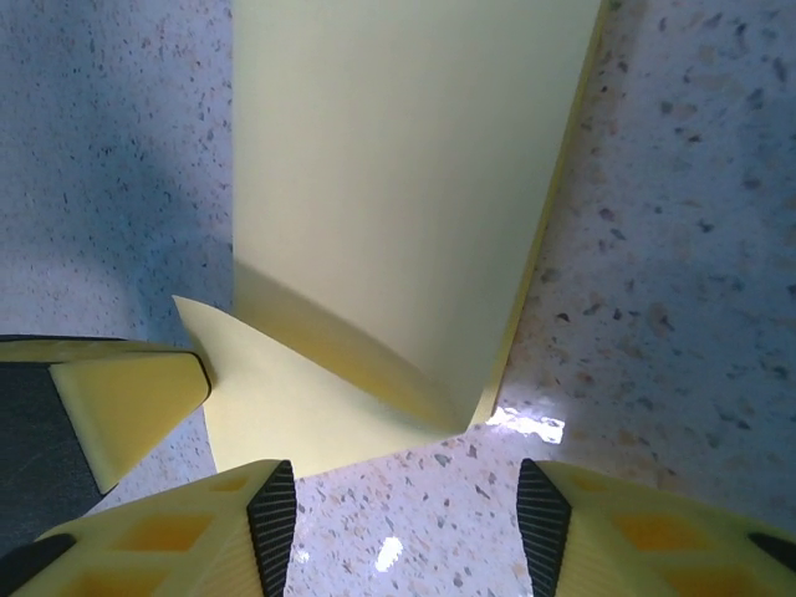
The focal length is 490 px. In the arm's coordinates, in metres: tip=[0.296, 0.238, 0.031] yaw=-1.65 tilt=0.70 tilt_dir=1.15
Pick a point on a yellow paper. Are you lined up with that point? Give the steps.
Yellow paper: at (399, 124)
Where the gripper would land if lowered straight down: (468, 437)
Offset right in the picture ≈ -0.018 m
Offset up in the picture ≈ 0.068 m
Picture right, in the arm's axes = (cos(yaw), sin(yaw)) = (cos(-1.65), sin(-1.65)) = (-0.079, -0.997)
Picture up, in the arm's axes = (-sin(yaw), cos(yaw)) = (0.997, -0.079)
Move = offset right × picture right + offset up × picture up = -0.018 × (-0.079, -0.997) + 0.068 × (0.997, -0.079) = (0.069, 0.013) m
Target = tip + move = (0.296, 0.238) + (0.069, 0.013) = (0.365, 0.251) m
Distance to move = √(0.069² + 0.013²) = 0.070 m
Lined up (within 0.02 m)? 0.070 ≥ 0.02, so no
